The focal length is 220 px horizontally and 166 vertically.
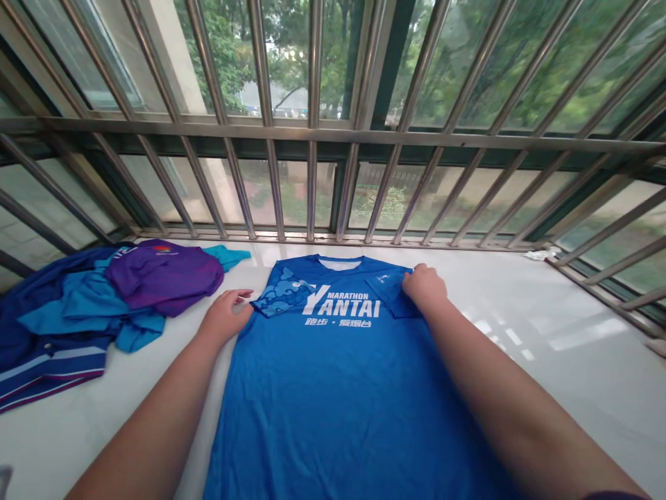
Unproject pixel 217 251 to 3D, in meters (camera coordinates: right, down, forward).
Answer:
(-0.353, 0.007, 0.638)

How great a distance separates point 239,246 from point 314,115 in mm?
544

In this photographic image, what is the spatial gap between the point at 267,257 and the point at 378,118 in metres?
0.666

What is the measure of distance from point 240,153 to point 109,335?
2.104 ft

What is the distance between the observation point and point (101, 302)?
0.411 m

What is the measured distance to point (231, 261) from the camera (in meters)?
0.636

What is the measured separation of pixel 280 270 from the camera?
2.067 ft

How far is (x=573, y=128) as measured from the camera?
537 mm

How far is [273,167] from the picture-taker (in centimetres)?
52.9

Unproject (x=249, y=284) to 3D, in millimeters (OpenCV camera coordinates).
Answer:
(-329, 178, 840)

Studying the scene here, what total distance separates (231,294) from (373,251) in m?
0.483

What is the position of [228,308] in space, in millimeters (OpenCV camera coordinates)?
(-214, 157, 434)

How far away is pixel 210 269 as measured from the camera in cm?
55.5

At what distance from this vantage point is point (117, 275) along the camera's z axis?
42.6cm

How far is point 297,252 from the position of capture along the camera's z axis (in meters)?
0.814

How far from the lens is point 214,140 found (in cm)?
50.9

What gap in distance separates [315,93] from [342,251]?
1.799ft
